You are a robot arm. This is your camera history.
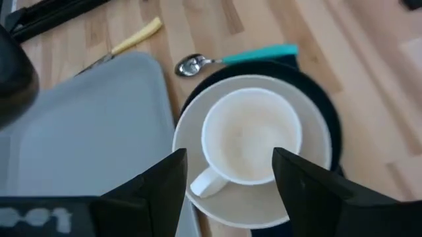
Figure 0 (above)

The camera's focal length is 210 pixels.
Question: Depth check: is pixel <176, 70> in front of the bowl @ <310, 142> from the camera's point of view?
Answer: Nope

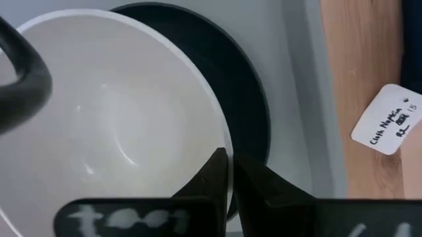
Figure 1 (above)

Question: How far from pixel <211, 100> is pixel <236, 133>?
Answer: 83mm

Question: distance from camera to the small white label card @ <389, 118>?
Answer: 162mm

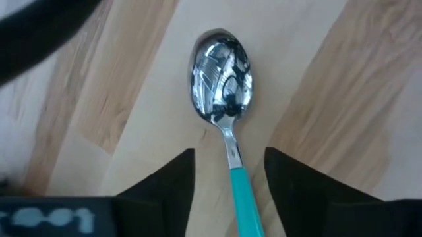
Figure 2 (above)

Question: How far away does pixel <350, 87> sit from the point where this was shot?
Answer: 118mm

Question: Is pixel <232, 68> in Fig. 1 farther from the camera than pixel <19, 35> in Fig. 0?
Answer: Nope

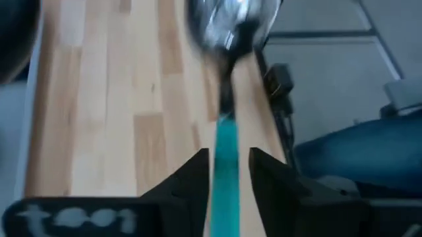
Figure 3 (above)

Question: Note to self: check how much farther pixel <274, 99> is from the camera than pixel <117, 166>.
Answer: 63mm

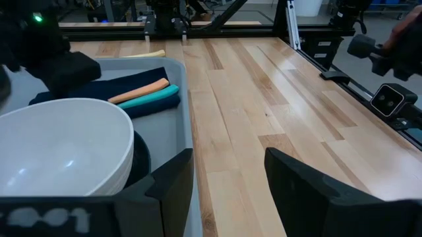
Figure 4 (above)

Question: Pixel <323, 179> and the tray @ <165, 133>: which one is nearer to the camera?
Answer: Pixel <323, 179>

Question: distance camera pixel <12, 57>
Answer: 253mm

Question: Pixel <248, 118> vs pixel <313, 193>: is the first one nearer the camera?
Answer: Nope

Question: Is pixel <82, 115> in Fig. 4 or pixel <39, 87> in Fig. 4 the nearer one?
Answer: Pixel <82, 115> in Fig. 4

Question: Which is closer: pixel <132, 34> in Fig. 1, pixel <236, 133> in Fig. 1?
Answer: Pixel <132, 34> in Fig. 1

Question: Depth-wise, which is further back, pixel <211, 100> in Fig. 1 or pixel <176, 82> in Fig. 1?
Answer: Pixel <176, 82> in Fig. 1

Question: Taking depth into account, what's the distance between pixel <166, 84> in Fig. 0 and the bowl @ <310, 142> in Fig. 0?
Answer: 240mm

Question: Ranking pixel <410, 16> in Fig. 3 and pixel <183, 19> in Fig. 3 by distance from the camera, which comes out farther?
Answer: Pixel <410, 16> in Fig. 3

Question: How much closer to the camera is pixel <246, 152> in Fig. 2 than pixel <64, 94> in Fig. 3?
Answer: 205mm

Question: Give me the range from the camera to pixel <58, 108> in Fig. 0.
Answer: 396mm

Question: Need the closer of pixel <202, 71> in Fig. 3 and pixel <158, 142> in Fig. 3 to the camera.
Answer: Pixel <158, 142> in Fig. 3

